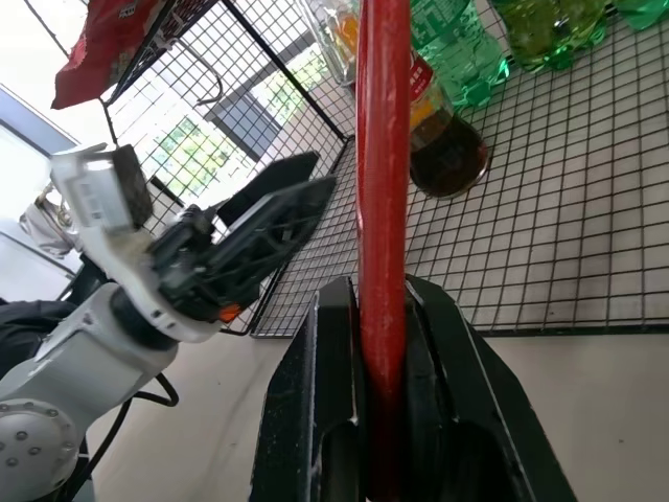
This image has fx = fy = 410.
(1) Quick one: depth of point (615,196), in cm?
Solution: 20.5 cm
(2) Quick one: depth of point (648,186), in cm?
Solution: 19.8 cm
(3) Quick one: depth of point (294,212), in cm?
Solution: 19.4 cm
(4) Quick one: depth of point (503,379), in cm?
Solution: 6.3 cm
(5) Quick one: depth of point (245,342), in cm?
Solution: 37.0 cm
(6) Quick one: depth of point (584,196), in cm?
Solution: 21.8 cm
